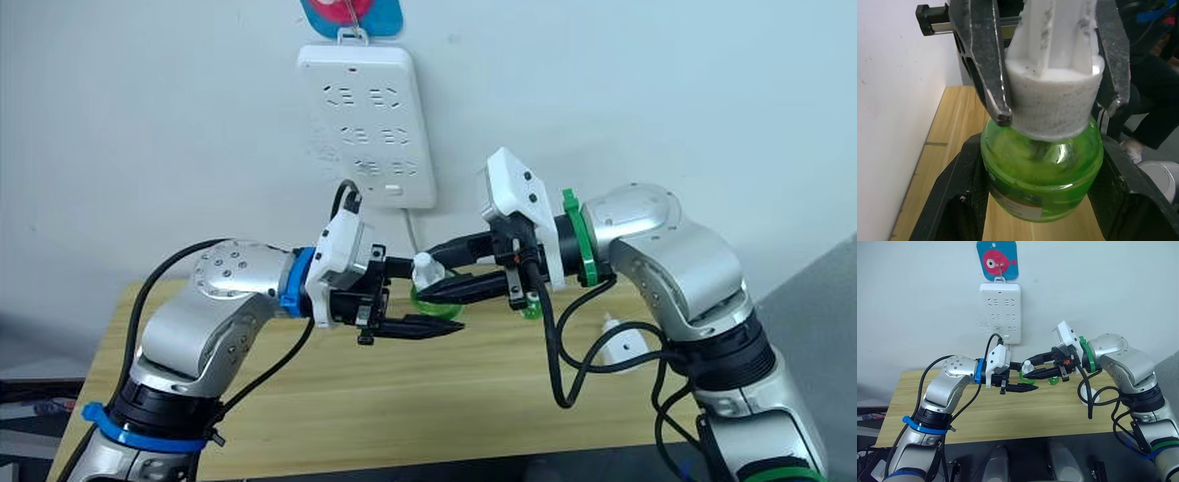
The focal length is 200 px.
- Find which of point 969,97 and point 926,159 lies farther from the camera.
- point 969,97
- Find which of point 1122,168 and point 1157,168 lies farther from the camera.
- point 1157,168
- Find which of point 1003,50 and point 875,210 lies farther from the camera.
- point 875,210
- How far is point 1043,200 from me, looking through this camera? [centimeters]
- around 6.1 cm
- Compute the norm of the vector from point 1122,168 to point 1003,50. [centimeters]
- around 5.1 cm
